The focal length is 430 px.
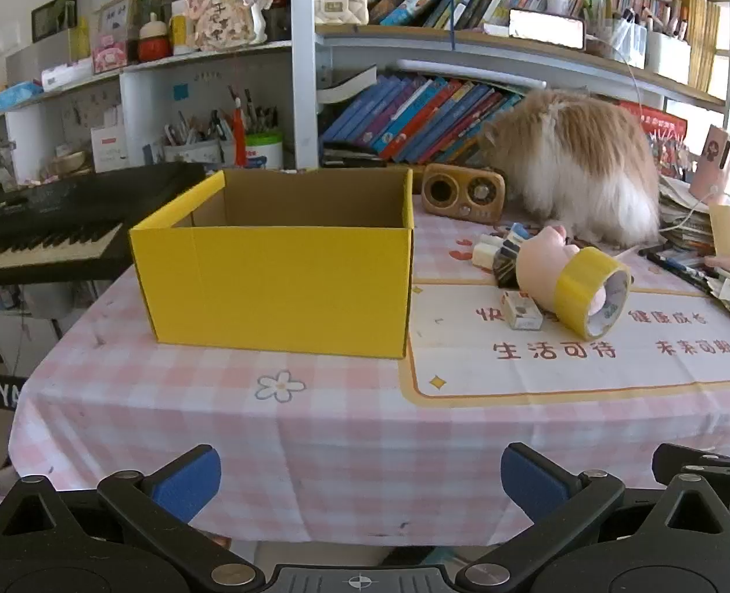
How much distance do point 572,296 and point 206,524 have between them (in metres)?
0.437

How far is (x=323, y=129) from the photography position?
2.803 feet

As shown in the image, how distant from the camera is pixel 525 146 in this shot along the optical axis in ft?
2.044

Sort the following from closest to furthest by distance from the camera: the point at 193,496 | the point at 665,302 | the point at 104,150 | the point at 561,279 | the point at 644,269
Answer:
the point at 193,496
the point at 561,279
the point at 665,302
the point at 644,269
the point at 104,150

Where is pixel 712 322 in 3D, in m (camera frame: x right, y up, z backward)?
(0.459, -0.019, -0.437)

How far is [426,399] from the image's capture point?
0.325 metres

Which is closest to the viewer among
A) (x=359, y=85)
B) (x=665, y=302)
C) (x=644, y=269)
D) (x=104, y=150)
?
(x=665, y=302)

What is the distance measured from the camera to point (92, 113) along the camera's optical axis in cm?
99.7

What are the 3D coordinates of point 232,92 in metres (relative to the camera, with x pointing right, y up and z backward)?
(-0.307, 0.489, -0.912)

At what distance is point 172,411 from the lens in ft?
1.022

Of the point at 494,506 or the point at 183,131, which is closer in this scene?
the point at 494,506

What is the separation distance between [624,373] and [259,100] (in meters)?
0.977

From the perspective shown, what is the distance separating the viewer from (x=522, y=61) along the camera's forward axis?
82.2 centimetres

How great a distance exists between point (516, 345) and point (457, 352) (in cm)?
6.1

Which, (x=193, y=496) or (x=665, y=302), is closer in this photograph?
(x=193, y=496)

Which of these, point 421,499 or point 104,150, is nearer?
point 421,499

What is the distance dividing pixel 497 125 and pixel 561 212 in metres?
0.184

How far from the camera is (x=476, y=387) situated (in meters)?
0.338

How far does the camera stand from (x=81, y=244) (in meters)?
0.604

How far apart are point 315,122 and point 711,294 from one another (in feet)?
2.407

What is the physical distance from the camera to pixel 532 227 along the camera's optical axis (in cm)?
68.3

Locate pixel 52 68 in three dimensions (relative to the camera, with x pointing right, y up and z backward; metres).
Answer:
(-0.736, 0.573, -0.731)

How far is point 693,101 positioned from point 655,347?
78.7cm
